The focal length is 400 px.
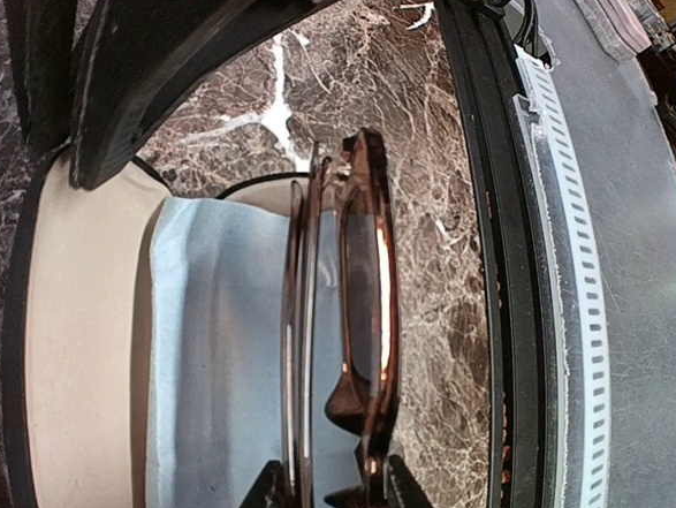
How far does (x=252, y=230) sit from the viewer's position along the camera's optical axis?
0.131 metres

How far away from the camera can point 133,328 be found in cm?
10.2

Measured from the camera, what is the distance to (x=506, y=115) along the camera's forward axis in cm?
24.8

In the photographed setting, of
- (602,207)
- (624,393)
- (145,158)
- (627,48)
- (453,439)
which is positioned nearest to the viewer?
(145,158)

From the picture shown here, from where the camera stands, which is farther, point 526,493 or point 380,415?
point 526,493

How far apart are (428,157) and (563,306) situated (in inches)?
4.87

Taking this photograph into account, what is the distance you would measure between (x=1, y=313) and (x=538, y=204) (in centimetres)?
28.3

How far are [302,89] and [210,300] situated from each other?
0.114 metres

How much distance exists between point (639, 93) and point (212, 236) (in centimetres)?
65.9

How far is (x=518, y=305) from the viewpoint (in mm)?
201

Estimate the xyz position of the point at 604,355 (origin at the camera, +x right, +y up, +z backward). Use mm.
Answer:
(186, -69, -226)

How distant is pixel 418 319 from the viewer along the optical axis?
17.1cm

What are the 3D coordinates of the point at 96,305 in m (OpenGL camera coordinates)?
(-0.065, -0.014, -0.091)

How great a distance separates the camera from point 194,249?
11.9 cm

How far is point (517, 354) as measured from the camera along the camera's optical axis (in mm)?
192

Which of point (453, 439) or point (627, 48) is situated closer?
point (453, 439)

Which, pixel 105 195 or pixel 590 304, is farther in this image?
pixel 590 304

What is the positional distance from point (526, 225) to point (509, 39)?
18.7 cm

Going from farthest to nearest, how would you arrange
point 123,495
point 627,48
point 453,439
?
point 627,48 → point 453,439 → point 123,495

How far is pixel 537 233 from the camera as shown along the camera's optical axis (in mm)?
223

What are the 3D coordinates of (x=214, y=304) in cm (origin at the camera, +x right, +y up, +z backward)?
(-3.8, -1.6, -11.7)

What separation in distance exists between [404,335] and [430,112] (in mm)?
127

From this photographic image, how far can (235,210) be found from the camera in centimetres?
13.1
